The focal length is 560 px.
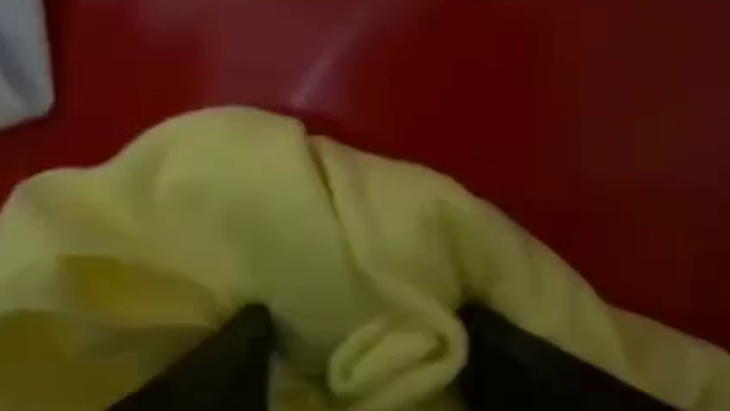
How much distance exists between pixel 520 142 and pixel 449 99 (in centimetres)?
1.7

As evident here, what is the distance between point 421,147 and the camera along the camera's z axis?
0.396 feet

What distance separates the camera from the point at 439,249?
0.330 feet

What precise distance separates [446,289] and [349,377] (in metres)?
0.023

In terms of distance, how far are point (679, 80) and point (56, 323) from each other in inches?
5.00

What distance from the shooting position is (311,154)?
4.08 inches

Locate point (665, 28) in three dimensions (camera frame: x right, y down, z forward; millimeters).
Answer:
(56, -33, 114)

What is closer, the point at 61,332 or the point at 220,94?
the point at 61,332

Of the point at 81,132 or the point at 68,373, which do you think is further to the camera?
the point at 81,132

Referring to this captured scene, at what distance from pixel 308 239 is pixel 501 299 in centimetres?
3.6

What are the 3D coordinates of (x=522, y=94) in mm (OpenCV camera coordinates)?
(31, -22, 118)

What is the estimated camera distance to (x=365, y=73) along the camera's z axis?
12.0cm

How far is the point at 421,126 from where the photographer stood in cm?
12.0

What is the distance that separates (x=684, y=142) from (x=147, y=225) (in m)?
0.106

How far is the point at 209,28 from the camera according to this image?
0.125 metres

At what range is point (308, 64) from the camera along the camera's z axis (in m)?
0.122

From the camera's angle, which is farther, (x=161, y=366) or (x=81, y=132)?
(x=81, y=132)

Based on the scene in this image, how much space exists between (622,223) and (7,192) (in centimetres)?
14.7

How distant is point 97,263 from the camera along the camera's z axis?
102mm

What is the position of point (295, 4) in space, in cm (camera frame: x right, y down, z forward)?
(-1.5, -4.3, 12.2)

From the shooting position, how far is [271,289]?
0.102m
